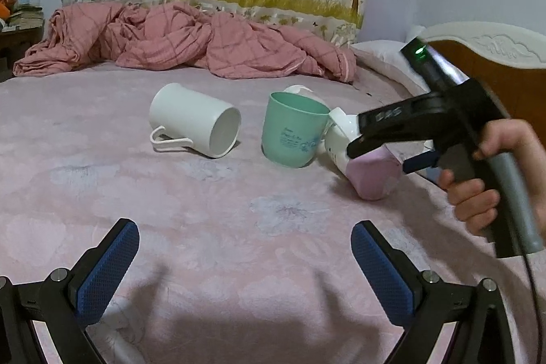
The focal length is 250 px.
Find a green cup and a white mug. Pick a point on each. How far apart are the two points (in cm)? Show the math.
Green cup: at (295, 119), depth ≈ 31.0 cm
White mug: at (202, 123), depth ≈ 30.3 cm
Offset across the image ≈ 11.6 cm
Depth offset = 31.0 - 30.3 = 0.7 cm
Total distance = √(offset across the image² + depth offset²) = √(11.6² + 0.7²) = 11.6 cm
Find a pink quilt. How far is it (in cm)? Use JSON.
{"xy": [165, 36], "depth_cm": 88.7}
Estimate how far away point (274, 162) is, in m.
0.34
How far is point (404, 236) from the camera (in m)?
0.20
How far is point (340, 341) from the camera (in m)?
0.11
